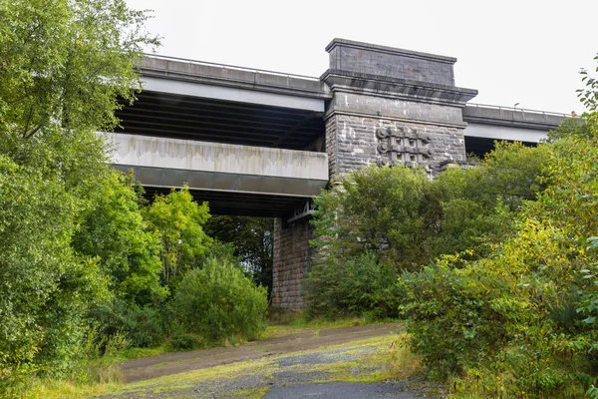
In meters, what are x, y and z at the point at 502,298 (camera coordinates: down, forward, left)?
(1.14, 6.25, -2.34)

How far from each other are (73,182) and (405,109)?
1805cm

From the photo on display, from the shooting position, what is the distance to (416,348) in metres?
7.88

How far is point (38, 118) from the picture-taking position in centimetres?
1064

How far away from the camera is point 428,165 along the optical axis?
25.9m

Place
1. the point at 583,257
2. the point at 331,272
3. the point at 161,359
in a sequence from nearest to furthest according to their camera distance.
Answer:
1. the point at 583,257
2. the point at 161,359
3. the point at 331,272

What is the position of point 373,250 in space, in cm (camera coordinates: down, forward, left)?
(200, 2116, -289)

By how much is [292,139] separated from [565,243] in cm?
2388

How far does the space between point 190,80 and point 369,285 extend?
1153 cm

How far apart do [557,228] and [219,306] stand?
11909mm

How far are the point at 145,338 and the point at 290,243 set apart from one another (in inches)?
510

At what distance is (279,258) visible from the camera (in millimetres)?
30609

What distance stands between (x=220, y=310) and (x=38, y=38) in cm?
964

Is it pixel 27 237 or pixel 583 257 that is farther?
pixel 27 237

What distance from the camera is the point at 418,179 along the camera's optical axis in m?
21.7

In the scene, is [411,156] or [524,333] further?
[411,156]

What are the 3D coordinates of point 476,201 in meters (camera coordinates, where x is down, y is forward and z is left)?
(0.09, 20.08, -6.58)

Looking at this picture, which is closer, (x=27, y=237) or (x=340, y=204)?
(x=27, y=237)

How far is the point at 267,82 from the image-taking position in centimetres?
2425

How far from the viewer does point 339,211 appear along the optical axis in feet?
72.1

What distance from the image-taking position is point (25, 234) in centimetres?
838

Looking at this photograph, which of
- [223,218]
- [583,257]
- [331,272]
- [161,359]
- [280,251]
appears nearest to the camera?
[583,257]

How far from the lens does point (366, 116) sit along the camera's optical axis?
25141mm
